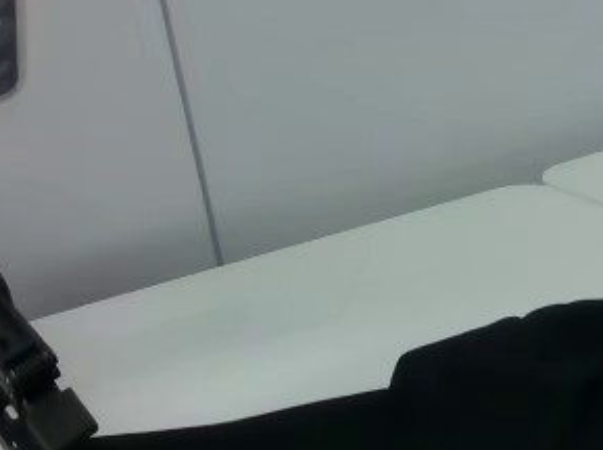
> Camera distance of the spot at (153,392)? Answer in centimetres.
63.4 cm.
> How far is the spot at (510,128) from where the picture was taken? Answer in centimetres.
89.8 cm.
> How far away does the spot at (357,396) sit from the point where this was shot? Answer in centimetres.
56.1 cm.
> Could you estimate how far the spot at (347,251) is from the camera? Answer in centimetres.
78.5 cm.
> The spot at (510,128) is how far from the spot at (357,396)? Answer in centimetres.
38.8 cm.
